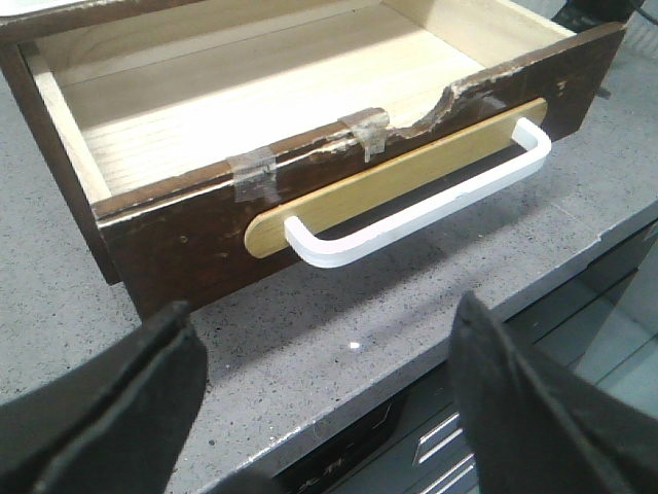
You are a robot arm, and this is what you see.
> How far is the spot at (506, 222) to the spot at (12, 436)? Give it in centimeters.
About 43.4 cm apart.
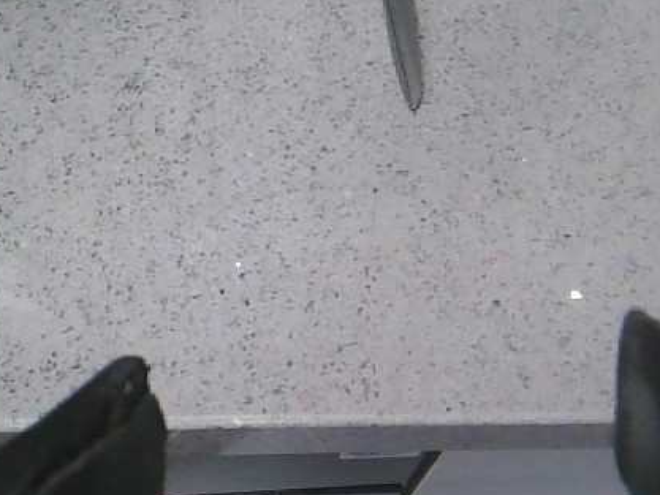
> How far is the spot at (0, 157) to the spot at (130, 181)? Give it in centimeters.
About 5.1 cm apart.
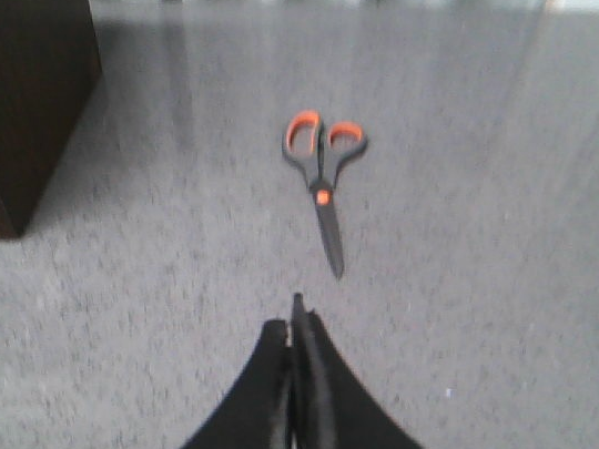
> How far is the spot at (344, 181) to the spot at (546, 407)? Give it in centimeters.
About 22.7 cm apart.
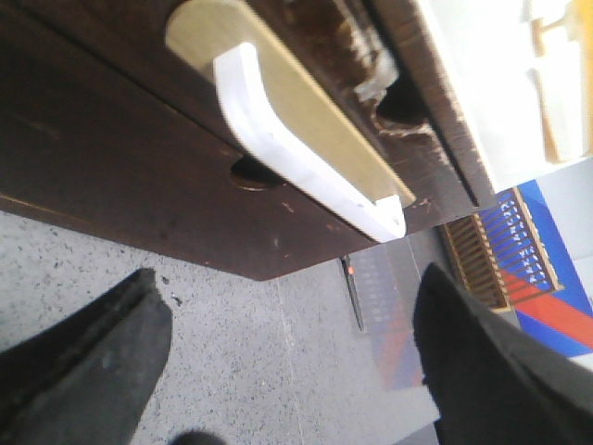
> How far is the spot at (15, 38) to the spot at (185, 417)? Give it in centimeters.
About 23.0 cm apart.
